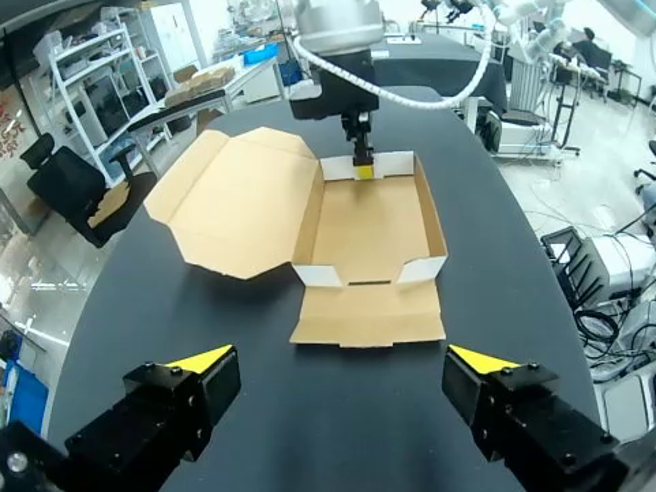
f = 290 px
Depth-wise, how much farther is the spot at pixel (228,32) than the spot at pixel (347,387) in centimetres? around 308.8 cm
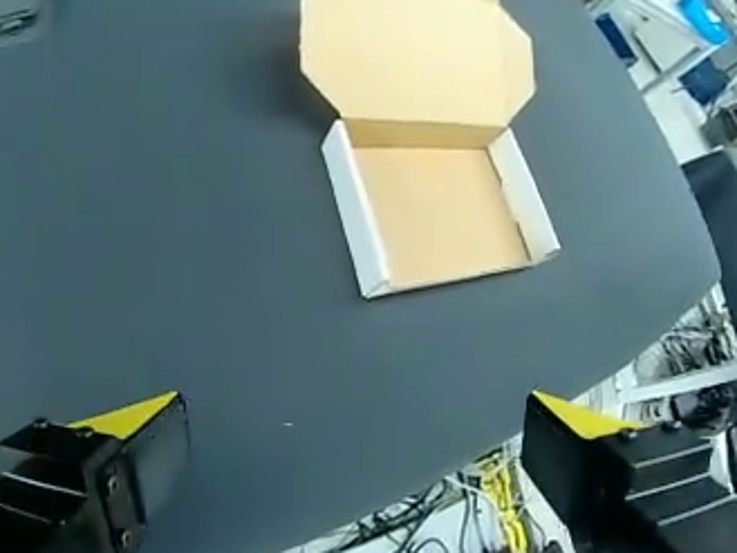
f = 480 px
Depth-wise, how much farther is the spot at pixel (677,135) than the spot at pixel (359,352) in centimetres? around 232.5 cm
